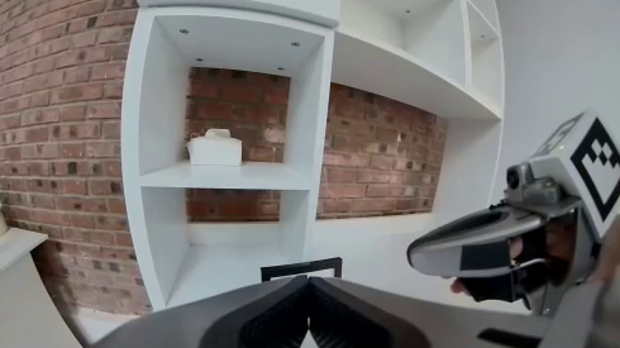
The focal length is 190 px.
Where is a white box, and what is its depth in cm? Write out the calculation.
Position in the image: (214, 148)
Edges: (187, 147), (242, 147)
Apparent size = 242 - 187 = 55 px
Real size ≈ 10.7 cm
Depth = focal length * real size / apparent size = 190 * 10.7 / 55 = 37.0 cm
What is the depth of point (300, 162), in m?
0.355
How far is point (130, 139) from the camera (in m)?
0.204
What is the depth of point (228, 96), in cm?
50.4
